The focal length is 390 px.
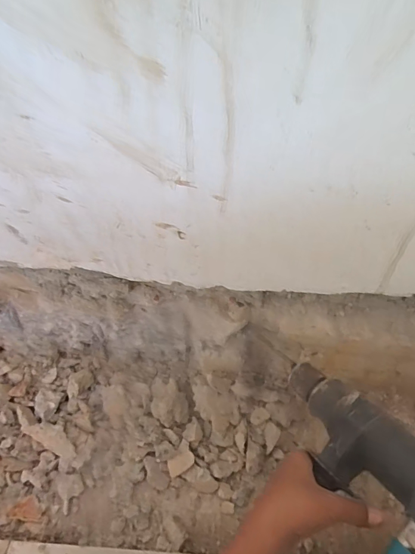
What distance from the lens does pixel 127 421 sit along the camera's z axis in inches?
26.21

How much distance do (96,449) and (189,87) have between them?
0.585 m

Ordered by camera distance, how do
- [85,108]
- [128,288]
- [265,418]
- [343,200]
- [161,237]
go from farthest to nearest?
[265,418] → [128,288] → [161,237] → [343,200] → [85,108]

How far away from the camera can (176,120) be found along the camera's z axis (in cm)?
34.4

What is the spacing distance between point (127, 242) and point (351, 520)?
0.377 metres

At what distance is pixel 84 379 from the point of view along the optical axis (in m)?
0.684

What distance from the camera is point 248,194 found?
0.401m

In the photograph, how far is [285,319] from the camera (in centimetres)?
60.0

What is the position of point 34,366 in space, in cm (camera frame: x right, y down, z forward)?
(-32.9, 17.0, 73.9)

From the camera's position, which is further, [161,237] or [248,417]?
[248,417]

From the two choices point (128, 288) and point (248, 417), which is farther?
point (248, 417)

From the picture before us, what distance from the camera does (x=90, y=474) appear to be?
66.0cm

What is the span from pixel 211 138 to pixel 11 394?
1.996 ft

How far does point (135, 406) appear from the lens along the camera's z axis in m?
0.680

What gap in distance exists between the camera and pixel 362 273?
19.11 inches

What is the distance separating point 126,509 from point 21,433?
0.222 meters

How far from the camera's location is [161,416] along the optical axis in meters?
0.657

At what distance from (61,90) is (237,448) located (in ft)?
1.931

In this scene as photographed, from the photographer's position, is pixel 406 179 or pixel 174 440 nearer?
pixel 406 179

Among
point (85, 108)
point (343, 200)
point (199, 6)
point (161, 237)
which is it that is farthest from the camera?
point (161, 237)

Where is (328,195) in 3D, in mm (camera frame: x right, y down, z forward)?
(123, -83, 395)

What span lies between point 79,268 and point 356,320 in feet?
1.320

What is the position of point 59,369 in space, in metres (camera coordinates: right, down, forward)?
(-0.275, 0.173, 0.724)
